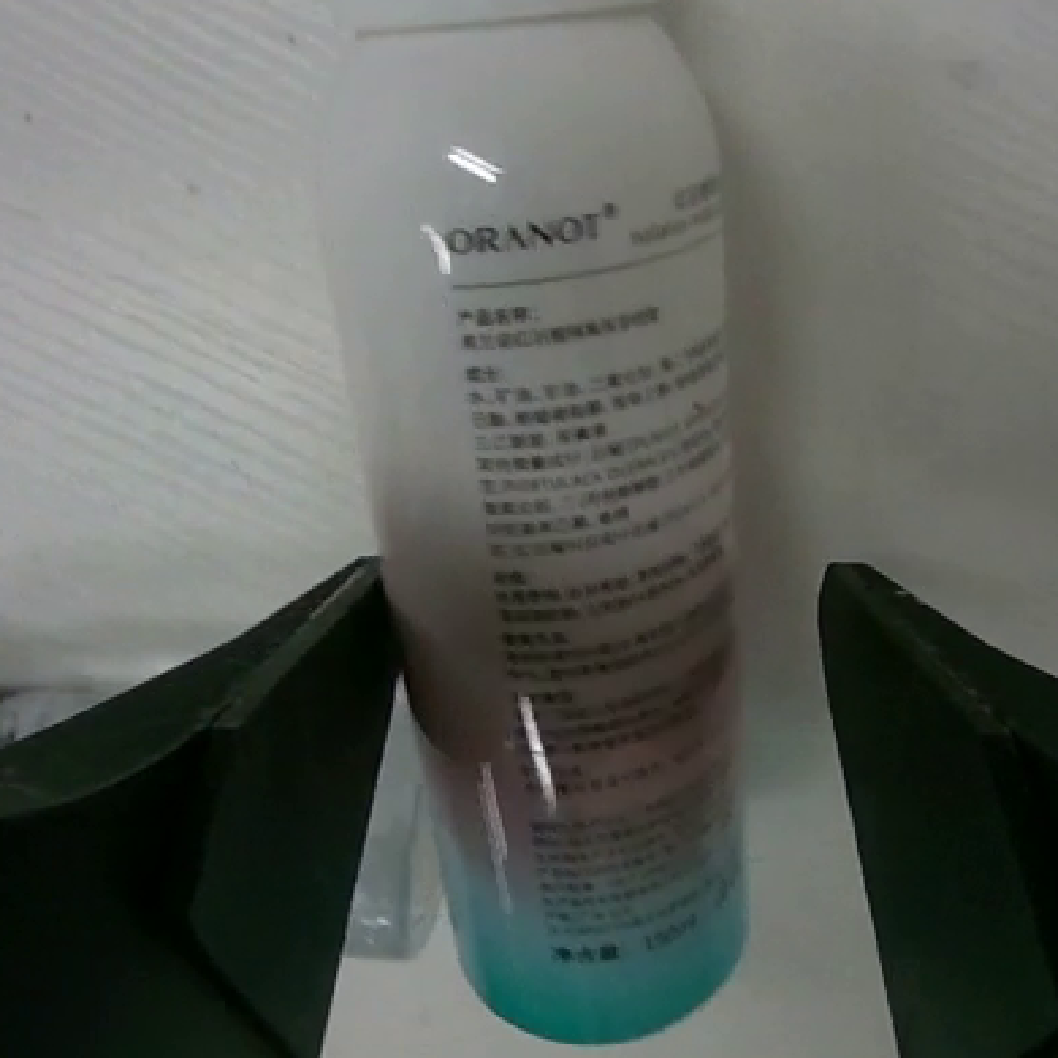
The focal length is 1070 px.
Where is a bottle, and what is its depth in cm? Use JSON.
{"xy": [522, 158], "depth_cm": 9.9}
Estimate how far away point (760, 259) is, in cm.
14.1
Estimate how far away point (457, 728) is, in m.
0.126
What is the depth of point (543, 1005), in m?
0.140
